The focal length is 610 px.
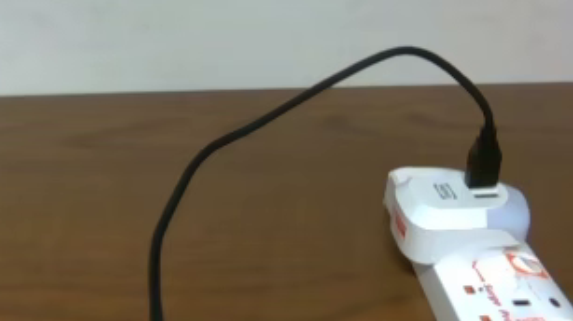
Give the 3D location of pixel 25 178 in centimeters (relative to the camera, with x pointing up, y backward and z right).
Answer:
(-1.4, -45.4, -20.6)

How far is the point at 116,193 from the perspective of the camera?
1.435 feet

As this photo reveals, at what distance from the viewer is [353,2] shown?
58.8 cm

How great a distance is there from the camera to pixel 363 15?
59.5cm

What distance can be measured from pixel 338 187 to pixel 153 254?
14.8cm

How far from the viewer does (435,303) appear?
0.343 meters

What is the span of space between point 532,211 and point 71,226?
1.044 feet

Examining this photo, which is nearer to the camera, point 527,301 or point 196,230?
point 527,301

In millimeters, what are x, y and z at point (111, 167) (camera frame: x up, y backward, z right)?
(-5, -470, -141)

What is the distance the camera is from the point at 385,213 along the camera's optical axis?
42.8cm

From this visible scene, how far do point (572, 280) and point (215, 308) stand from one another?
21.1 cm

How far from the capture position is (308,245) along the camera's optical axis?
0.391 m

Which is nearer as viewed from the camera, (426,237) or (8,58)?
(426,237)

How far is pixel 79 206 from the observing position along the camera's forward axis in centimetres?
42.2

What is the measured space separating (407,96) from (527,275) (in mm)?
300

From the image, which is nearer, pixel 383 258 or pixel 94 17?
pixel 383 258

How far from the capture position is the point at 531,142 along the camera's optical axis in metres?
0.536
